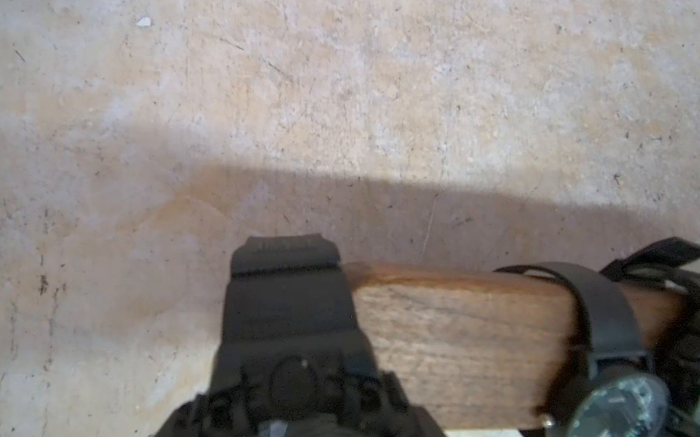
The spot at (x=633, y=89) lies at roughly 30.2 centimetres from the camera.
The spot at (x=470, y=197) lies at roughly 23.7 centimetres from the camera.
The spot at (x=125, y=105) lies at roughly 17.4 centimetres from the camera.
